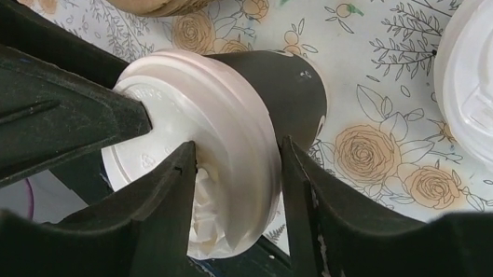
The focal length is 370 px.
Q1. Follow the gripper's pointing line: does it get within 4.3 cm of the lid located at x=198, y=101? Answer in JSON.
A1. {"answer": true}

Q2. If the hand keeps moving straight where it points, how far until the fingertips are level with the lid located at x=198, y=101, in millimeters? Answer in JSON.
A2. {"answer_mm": 8}

